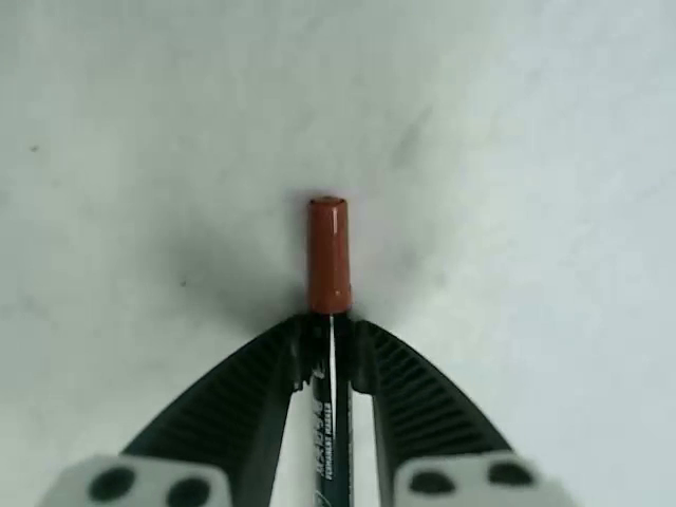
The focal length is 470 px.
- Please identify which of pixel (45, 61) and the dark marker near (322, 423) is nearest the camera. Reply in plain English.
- Pixel (45, 61) is closer.
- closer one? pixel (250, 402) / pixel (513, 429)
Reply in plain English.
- Pixel (250, 402) is the nearer one.
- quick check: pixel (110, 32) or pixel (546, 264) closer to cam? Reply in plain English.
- Pixel (110, 32) is closer to the camera.
